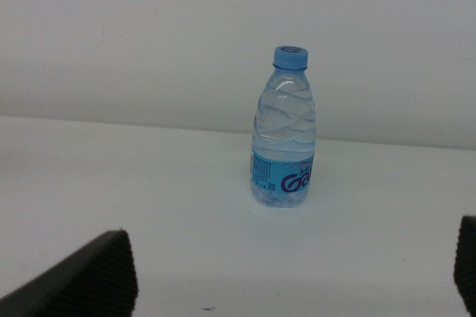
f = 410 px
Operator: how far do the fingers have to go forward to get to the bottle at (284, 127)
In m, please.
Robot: Roughly 0.270 meters.
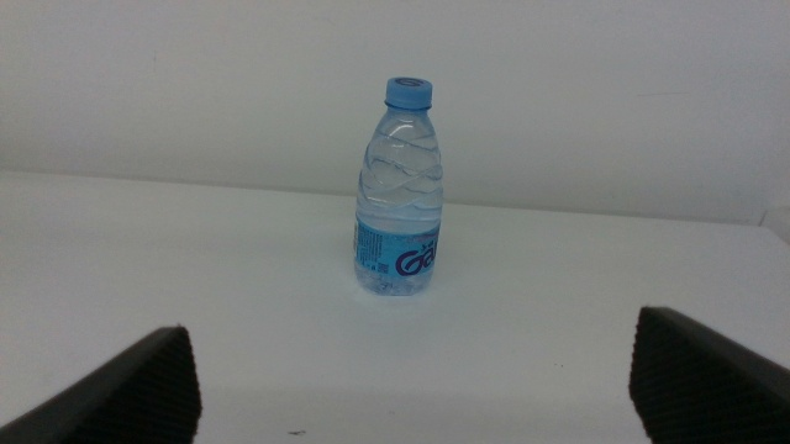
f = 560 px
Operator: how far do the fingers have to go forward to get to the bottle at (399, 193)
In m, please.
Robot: Roughly 0.270 meters.
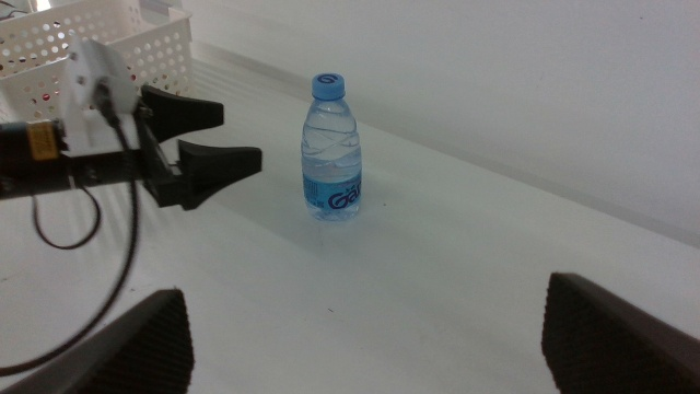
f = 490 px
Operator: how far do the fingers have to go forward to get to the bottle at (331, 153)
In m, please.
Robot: Roughly 0.394 meters.
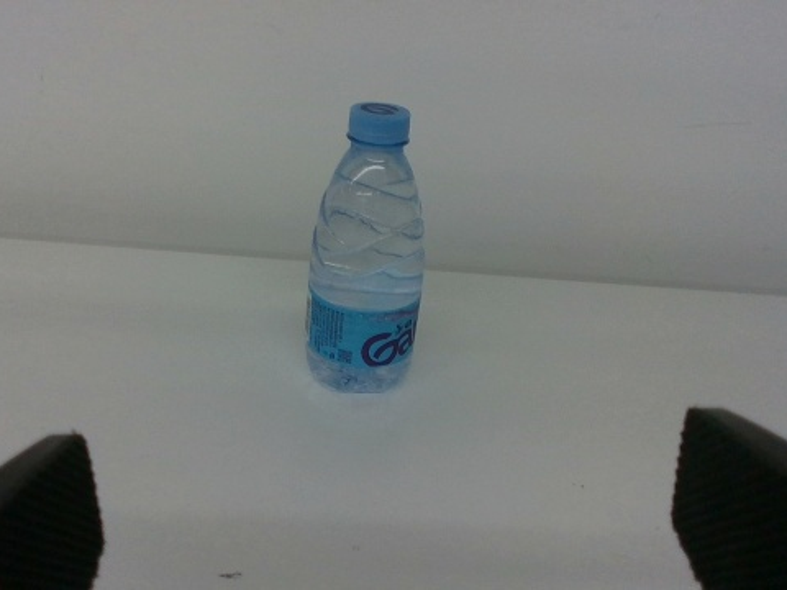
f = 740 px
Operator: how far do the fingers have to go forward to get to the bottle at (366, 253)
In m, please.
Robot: Roughly 0.270 meters.
